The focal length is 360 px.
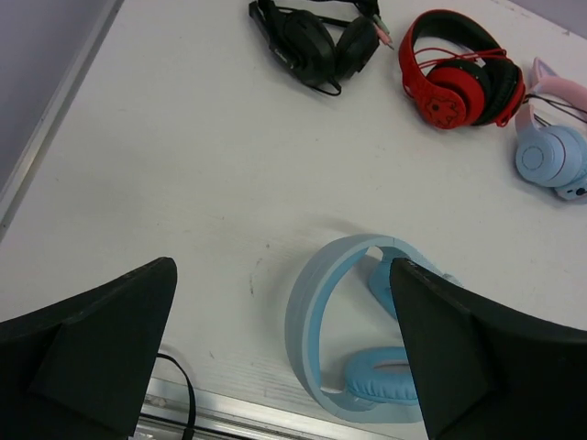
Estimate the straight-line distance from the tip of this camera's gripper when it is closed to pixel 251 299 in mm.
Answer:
272

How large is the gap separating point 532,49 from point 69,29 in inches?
26.77

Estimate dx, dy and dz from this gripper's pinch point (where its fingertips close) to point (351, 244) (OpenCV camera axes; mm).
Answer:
(59, 2, 194)

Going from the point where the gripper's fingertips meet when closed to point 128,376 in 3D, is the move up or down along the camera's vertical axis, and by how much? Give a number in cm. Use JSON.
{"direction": "down", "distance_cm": 3.0}

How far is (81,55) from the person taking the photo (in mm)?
427

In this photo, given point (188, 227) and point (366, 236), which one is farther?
point (188, 227)

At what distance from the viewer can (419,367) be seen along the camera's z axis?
11.5 centimetres

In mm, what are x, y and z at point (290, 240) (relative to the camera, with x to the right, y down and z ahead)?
(-7, 19, 432)

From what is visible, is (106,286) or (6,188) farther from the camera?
(6,188)

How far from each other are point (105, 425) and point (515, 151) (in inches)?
23.85

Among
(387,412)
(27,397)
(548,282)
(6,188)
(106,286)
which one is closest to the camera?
(27,397)

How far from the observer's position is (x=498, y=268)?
49.1 centimetres

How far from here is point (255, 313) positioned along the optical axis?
40.7 centimetres

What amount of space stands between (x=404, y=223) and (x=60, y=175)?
1.353 feet

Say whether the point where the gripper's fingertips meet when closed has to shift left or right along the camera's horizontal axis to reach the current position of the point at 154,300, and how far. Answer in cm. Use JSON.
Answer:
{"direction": "left", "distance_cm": 4.5}

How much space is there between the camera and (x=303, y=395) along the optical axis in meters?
0.402

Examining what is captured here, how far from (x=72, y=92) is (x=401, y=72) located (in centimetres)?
42.9

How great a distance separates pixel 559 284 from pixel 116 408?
593 mm

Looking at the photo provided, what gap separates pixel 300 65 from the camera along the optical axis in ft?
1.409

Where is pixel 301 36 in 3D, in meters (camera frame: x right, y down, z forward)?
(0.006, -0.219, 0.414)

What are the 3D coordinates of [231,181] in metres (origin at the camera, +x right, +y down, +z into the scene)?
(-0.077, -0.051, 0.428)

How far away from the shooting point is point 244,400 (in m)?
0.387

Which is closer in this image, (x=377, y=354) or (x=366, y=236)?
(x=366, y=236)

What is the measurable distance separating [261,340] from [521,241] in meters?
0.390

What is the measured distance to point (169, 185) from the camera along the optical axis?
0.411m

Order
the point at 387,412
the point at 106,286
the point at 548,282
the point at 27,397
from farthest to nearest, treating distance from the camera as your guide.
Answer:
the point at 548,282
the point at 387,412
the point at 106,286
the point at 27,397

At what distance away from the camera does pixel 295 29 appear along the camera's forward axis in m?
0.415
